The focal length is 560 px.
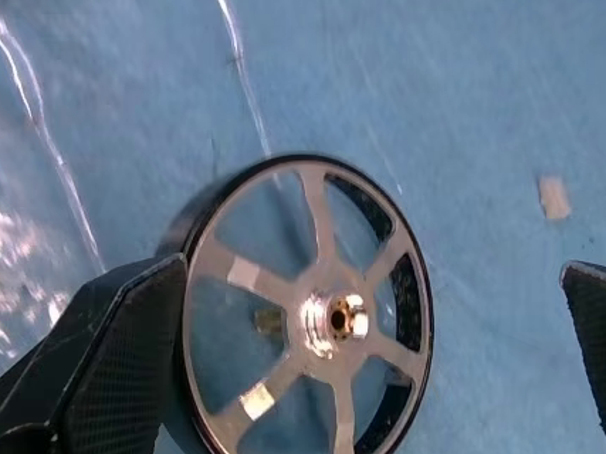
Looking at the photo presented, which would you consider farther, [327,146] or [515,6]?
[515,6]

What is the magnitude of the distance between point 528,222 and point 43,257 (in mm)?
162

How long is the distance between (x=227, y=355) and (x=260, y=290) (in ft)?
0.063

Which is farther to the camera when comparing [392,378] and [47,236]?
[392,378]

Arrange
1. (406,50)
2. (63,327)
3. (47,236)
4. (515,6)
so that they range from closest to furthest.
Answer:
(63,327) → (47,236) → (406,50) → (515,6)

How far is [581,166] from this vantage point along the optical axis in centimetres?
22.7

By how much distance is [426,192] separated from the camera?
0.623ft

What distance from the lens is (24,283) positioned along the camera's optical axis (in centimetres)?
13.5

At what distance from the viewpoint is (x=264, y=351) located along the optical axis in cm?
15.3

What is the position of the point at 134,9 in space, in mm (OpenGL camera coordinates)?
(-50, 64, -165)

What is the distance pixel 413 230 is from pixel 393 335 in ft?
0.114

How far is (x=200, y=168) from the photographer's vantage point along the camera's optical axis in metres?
0.160

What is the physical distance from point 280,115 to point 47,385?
0.409 feet

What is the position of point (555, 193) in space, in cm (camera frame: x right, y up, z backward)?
(9.8, 1.3, -21.6)

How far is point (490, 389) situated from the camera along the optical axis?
17.8cm

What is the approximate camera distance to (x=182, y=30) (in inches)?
6.68

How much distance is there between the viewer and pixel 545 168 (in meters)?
0.218
